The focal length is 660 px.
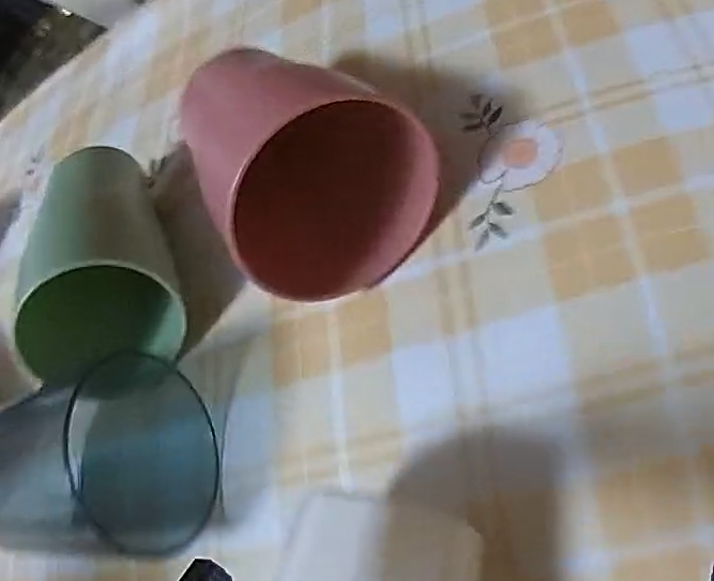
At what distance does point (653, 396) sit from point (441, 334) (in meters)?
0.071

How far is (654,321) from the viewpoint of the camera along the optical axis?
0.579 feet

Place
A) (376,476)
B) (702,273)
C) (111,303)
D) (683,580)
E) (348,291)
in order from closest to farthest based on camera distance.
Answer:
1. (683,580)
2. (702,273)
3. (376,476)
4. (348,291)
5. (111,303)

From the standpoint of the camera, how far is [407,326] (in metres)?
0.219

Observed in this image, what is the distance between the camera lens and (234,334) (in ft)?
0.851

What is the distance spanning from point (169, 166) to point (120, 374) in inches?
5.90

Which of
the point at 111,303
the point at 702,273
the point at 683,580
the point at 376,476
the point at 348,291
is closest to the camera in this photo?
the point at 683,580

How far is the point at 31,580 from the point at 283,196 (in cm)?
22.0

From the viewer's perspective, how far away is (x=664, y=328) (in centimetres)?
17.4

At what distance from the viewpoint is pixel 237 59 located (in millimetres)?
243

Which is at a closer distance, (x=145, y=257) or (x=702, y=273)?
(x=702, y=273)

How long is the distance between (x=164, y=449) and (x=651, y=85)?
222mm

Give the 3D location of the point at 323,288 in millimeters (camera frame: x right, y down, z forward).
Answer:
(-11, -1, 226)

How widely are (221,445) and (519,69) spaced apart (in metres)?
0.183

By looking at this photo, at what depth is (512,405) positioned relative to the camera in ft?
0.618

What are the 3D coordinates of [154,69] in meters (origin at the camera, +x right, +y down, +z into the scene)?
(-0.135, -0.146, 0.404)

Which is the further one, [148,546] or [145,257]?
[145,257]

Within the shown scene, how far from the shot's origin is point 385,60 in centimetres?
28.5

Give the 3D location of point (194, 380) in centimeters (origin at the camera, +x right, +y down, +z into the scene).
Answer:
(-6.6, 3.4, 26.1)

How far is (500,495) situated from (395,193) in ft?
0.366

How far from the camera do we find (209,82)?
0.242 m

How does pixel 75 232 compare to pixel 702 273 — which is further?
pixel 75 232

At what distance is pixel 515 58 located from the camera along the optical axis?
0.812 feet
